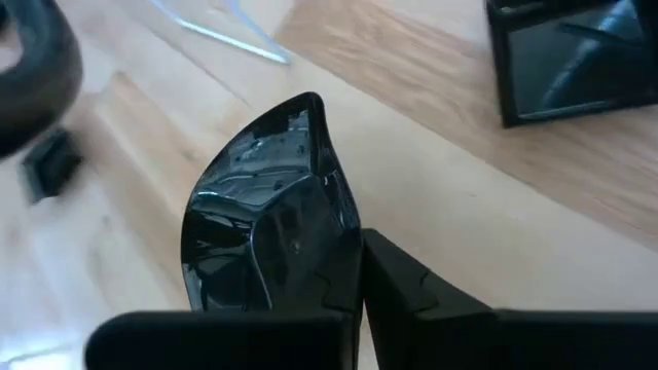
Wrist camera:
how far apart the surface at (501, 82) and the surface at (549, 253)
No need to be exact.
Estimated: 7 cm.
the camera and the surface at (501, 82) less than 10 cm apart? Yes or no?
No
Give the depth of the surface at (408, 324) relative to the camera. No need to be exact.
About 6 cm.
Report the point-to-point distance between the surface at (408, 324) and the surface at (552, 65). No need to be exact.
Best guess: 13 cm.
